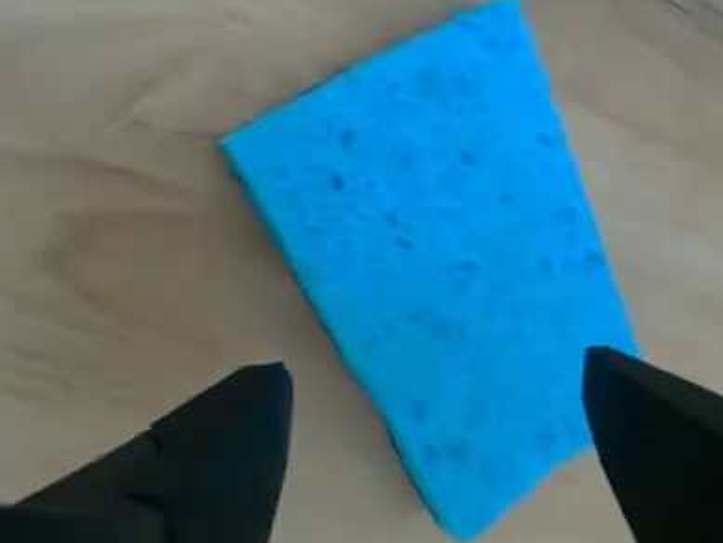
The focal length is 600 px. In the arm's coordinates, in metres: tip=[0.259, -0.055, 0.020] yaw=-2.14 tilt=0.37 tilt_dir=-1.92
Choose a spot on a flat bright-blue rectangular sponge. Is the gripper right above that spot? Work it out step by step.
Flat bright-blue rectangular sponge: at (432, 246)
Where the gripper would land: (396, 336)
Gap right in the picture ≈ 0.008 m
Gap up in the picture ≈ 0.018 m
Picture right, in the arm's axes = (cos(yaw), sin(yaw)) = (cos(-2.14), sin(-2.14)) = (-0.539, -0.842)
Picture up, in the arm's axes = (-sin(yaw), cos(yaw)) = (0.842, -0.539)
Move = gap right × picture right + gap up × picture up = 0.008 × (-0.539, -0.842) + 0.018 × (0.842, -0.539) = (0.011, -0.016) m
Target = tip + move = (0.259, -0.055) + (0.011, -0.016) = (0.270, -0.071) m
Distance to move = √(0.011² + (-0.016)²) = 0.019 m
Lined up (within 0.02 m)? 0.019 < 0.02, so yes
